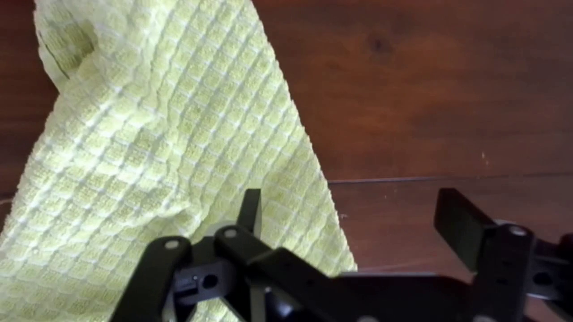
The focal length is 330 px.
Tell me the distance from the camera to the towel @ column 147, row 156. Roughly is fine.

The depth is 16 centimetres.

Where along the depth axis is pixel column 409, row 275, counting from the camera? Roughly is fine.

Close to 10 centimetres.

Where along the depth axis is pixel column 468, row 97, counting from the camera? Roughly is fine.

Roughly 25 centimetres from the viewpoint.

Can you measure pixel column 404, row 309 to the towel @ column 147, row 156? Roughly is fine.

I get 13 centimetres.

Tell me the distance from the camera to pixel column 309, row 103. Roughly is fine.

Estimated at 21 centimetres.

